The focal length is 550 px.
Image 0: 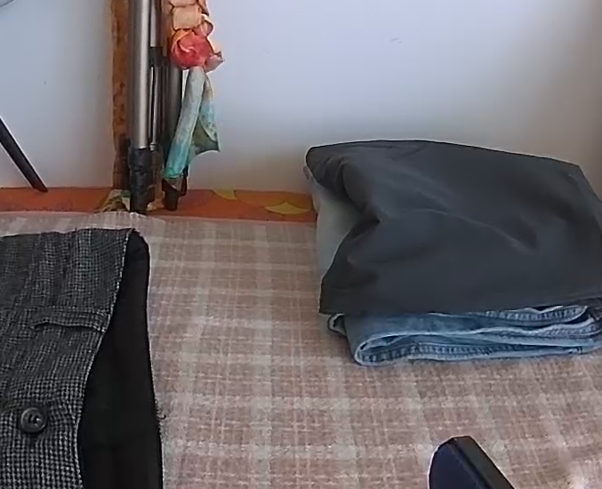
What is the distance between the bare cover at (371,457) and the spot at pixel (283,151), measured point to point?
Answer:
~15 inches
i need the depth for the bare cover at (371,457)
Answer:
~12 inches
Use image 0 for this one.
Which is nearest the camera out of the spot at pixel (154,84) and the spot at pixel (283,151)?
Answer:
the spot at pixel (154,84)
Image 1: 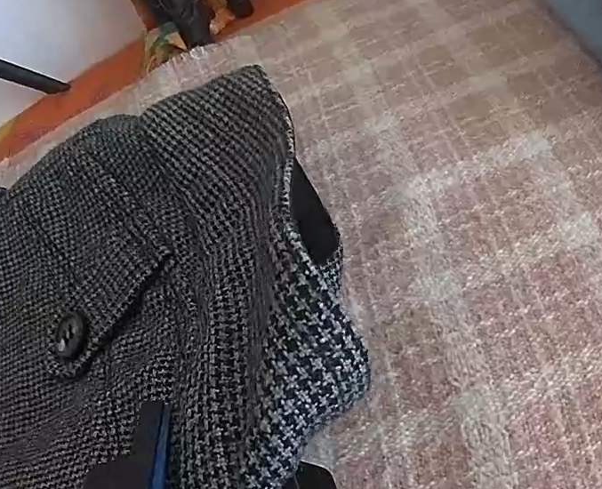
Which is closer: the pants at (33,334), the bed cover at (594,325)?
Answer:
the bed cover
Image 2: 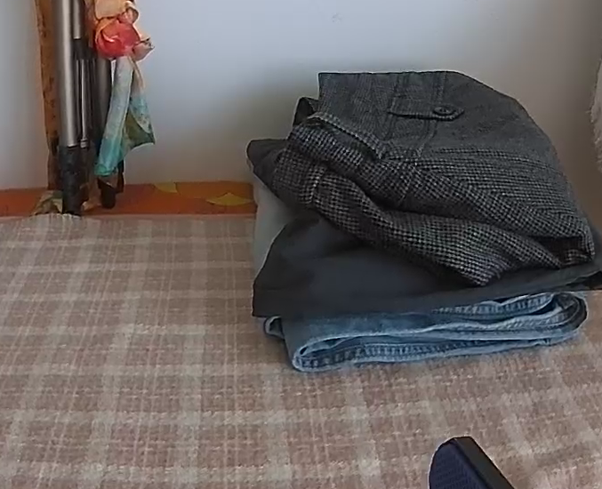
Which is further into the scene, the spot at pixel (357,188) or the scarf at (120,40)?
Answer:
the scarf at (120,40)
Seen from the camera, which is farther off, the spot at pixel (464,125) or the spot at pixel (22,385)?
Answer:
the spot at pixel (464,125)
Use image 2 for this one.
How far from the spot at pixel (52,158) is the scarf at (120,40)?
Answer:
~6 inches
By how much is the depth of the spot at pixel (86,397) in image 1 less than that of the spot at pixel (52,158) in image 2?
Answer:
13 inches
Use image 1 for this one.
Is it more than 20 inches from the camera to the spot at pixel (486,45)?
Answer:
no
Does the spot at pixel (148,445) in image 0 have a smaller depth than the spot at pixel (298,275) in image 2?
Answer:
yes
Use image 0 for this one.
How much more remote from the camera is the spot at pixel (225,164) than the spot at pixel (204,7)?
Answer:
~5 inches
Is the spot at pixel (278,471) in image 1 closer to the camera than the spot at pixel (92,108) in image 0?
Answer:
yes
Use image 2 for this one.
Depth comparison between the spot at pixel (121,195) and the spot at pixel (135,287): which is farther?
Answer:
the spot at pixel (121,195)
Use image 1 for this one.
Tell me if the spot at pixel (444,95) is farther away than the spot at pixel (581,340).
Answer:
yes
